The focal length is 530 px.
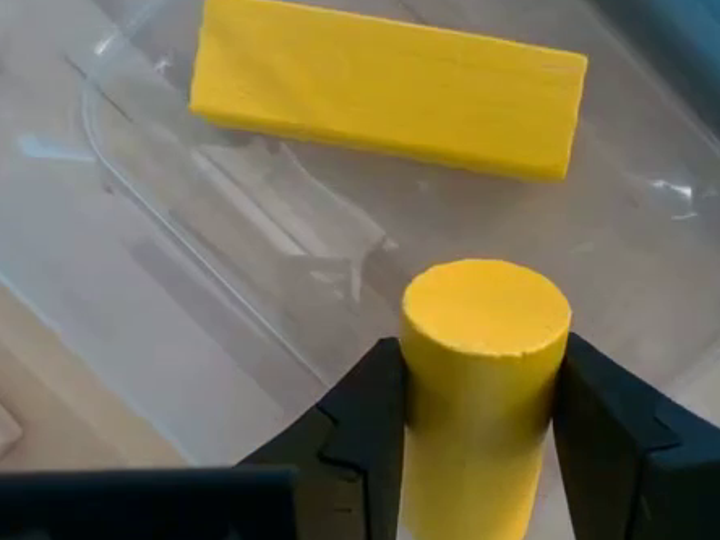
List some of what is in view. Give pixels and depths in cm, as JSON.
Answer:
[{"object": "yellow bar", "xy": [386, 86], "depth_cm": 12.0}, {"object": "short yellow cylinder block", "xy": [485, 326], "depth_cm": 8.4}]

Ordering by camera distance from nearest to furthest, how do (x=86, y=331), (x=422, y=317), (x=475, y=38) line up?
(x=422, y=317) < (x=475, y=38) < (x=86, y=331)

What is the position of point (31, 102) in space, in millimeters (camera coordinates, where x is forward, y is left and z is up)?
(157, 91, 47)

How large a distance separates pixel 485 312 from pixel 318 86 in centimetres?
6.8

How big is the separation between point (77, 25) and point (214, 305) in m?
0.086

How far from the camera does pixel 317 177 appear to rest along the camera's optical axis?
0.148 m

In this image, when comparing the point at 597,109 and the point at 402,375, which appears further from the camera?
the point at 597,109

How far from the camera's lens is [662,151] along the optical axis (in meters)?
0.134

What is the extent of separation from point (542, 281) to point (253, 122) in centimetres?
7.7

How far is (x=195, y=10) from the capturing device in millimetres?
149

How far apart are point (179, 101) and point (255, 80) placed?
37 millimetres

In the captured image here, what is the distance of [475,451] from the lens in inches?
3.49

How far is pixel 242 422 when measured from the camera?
0.156 metres

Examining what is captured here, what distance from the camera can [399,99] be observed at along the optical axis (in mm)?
120

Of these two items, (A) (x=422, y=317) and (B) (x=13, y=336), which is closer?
(A) (x=422, y=317)

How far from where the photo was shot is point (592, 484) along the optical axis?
0.069 meters

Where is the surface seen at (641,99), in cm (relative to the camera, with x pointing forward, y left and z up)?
(13.4, -7.6, 4.6)

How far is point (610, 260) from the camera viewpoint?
0.454ft
